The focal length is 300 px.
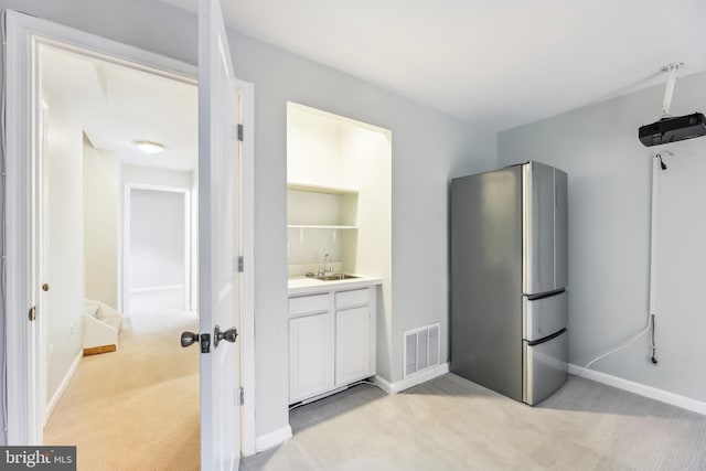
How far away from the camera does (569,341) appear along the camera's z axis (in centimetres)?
286

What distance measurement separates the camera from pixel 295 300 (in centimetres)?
219

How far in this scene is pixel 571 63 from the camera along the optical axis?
2.09m

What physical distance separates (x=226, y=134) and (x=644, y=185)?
317 cm

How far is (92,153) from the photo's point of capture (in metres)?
4.14

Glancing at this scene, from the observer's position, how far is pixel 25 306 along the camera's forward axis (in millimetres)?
1218

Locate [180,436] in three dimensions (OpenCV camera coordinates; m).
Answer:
(-1.12, 1.30, 1.94)

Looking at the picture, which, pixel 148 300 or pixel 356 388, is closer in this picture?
pixel 356 388

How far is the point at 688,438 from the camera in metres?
1.91

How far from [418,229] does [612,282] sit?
174cm

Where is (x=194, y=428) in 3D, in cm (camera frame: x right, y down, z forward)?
(-107, 130, 203)

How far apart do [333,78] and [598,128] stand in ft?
7.92

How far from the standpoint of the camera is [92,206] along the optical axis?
4.11m

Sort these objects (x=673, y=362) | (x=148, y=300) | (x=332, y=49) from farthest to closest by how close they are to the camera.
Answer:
(x=148, y=300), (x=673, y=362), (x=332, y=49)

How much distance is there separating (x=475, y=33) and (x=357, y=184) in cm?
145

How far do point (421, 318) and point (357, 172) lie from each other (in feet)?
4.84

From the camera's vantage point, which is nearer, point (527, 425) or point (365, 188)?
point (527, 425)

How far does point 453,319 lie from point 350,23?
2.54 meters

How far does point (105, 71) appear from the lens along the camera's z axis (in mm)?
2234

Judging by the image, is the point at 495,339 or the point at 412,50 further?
the point at 495,339

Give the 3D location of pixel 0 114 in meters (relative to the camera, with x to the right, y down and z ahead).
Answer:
(-1.38, -0.47, 1.17)

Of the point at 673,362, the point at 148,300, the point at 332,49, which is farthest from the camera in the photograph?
the point at 148,300

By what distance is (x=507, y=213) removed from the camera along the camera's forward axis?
7.97 feet
